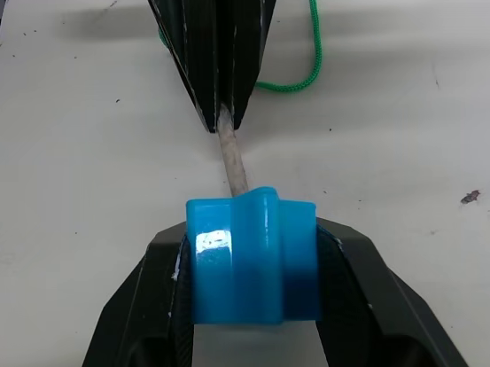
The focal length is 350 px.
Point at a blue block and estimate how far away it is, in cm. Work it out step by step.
Pixel: (252, 240)
Edge pixels: (250, 191), (255, 323)
Size in the image = sqrt((255 - 250)^2 + (323 - 191)^2) = 132 px
Real size ≈ 2.9 cm
Distance = focal length * real size / size in the image = 350 * 2.9 / 132 = 7.7 cm
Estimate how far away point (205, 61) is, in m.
0.087
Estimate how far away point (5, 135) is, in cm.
12.1
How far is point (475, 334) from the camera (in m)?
0.092
